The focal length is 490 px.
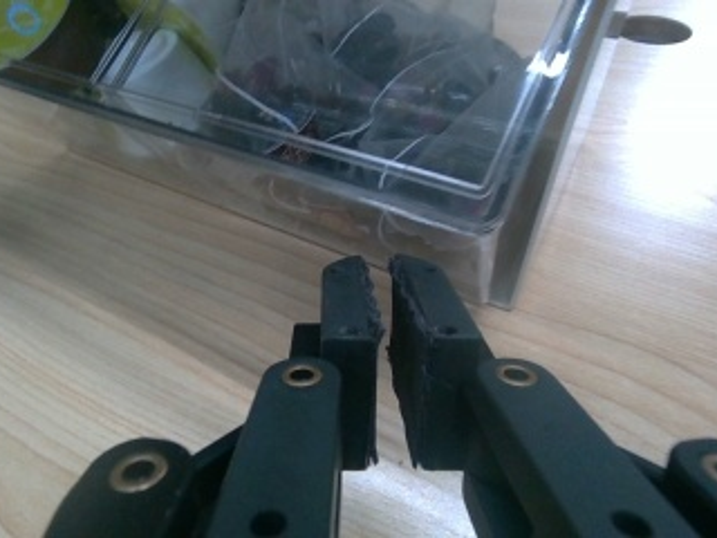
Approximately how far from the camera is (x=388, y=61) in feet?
0.572

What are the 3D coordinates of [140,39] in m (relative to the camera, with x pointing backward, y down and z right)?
(-0.183, -0.089, -0.084)

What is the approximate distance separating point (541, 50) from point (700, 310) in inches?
5.07

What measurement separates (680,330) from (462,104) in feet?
0.380

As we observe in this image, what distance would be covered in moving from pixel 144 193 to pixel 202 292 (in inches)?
3.18

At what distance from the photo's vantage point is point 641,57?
318 millimetres

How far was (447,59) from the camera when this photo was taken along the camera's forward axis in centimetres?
15.9

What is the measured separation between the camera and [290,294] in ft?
0.644

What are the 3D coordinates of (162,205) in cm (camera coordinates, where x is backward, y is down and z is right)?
(-23.9, -3.2, -9.8)

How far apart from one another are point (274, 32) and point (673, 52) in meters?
0.282

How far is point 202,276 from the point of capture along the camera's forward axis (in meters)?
0.204

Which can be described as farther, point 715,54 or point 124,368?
point 715,54

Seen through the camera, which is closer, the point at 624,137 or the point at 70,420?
the point at 70,420

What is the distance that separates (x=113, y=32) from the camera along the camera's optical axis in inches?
7.39

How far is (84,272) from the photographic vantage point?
0.209m

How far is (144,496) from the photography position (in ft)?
0.165

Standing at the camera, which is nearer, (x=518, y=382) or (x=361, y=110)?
(x=518, y=382)

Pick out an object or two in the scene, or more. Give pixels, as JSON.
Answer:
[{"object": "clear drawer box", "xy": [334, 144]}]
